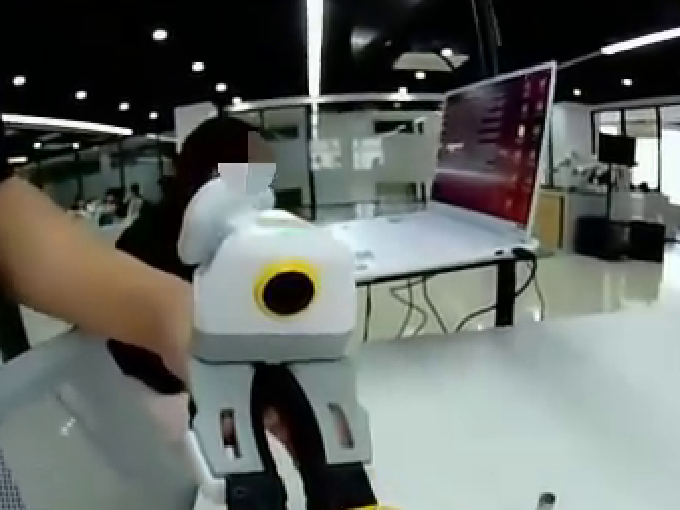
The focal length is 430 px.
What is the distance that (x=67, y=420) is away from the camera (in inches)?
9.44

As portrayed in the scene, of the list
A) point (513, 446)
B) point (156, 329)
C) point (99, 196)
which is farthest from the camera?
point (99, 196)

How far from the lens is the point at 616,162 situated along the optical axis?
403.1 centimetres

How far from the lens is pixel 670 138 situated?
4.407 metres

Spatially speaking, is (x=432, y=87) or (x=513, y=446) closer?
(x=513, y=446)

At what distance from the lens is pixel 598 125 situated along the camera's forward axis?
524.5 centimetres

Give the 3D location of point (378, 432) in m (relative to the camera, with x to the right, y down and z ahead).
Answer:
(0.039, 0.175, 0.398)

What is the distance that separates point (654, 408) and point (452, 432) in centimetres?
25.4

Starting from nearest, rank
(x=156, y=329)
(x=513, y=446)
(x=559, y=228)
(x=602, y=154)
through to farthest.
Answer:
(x=156, y=329), (x=513, y=446), (x=602, y=154), (x=559, y=228)

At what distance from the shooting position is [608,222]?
13.814 ft

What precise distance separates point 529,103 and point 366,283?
1.090 feet

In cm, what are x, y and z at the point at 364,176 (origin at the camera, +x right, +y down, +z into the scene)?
(31.7, -103.7, 554.6)

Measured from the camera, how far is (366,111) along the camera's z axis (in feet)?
17.903

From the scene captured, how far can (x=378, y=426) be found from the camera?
40.7 centimetres

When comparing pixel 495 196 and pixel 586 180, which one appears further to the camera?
pixel 586 180

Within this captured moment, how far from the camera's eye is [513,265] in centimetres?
72.6

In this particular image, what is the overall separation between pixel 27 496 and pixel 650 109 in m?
6.728

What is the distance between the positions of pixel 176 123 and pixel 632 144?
5670mm

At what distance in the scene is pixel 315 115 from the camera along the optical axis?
5.452 meters

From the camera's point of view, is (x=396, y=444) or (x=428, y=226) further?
(x=428, y=226)

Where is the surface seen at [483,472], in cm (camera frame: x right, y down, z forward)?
(12.7, 18.4, 32.1)

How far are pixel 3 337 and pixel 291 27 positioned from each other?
4070 millimetres

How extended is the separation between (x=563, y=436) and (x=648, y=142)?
6.246m
